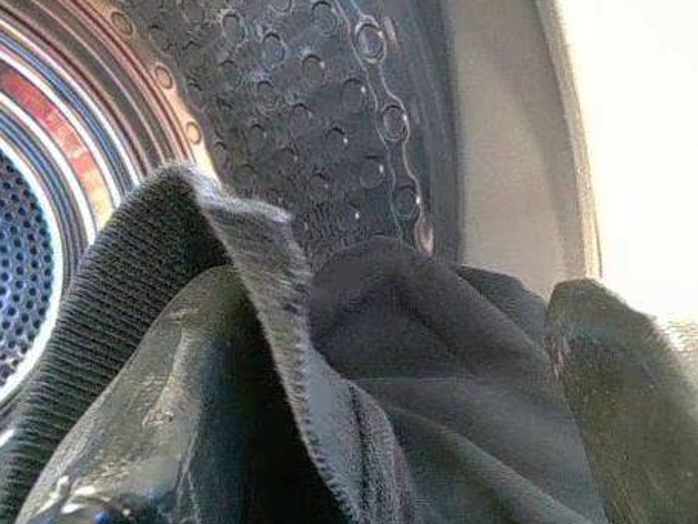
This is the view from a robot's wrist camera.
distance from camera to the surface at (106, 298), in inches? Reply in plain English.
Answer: The surface at (106, 298) lies at roughly 3.4in from the camera.
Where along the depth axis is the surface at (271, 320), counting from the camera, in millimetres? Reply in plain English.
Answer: Along the camera's viewing axis, the surface at (271, 320) is 72mm out.
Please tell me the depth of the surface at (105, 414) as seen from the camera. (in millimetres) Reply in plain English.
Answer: The range from the camera to the surface at (105, 414) is 63mm.
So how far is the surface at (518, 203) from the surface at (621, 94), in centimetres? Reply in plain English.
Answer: The straight-line distance between the surface at (518, 203) and the surface at (621, 94) is 5.9cm.
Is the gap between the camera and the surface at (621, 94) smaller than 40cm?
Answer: Yep.
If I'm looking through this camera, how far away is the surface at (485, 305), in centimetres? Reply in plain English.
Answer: The surface at (485, 305) lies at roughly 15.8cm from the camera.
